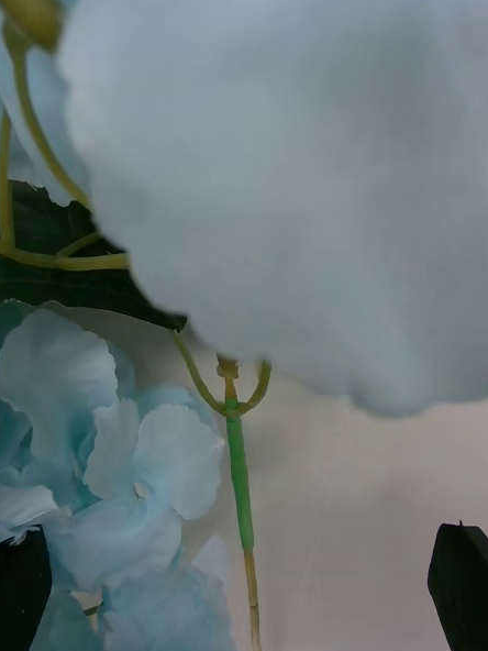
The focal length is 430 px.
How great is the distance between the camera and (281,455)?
0.163 m

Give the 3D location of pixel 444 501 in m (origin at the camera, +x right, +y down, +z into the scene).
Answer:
(0.081, 0.071, 0.173)

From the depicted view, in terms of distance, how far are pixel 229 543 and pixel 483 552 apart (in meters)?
0.107

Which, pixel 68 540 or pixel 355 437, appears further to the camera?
pixel 355 437

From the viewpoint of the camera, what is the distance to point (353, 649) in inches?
7.24

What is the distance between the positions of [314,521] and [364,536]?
0.022 meters

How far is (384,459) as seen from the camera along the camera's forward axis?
0.167 metres

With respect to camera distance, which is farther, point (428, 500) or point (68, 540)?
point (428, 500)

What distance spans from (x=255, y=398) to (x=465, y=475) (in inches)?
3.60

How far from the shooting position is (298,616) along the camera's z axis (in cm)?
17.9

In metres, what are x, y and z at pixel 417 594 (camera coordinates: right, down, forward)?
(0.073, 0.114, 0.181)

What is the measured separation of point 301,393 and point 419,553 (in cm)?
8.8

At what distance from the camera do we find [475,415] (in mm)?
166

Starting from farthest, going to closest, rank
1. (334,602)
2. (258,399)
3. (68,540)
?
(334,602) → (258,399) → (68,540)

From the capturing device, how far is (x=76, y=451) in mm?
98

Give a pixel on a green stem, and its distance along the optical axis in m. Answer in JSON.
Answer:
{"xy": [240, 478], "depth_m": 0.164}

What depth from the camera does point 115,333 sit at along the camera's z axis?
0.150 meters

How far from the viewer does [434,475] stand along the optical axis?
17.0cm
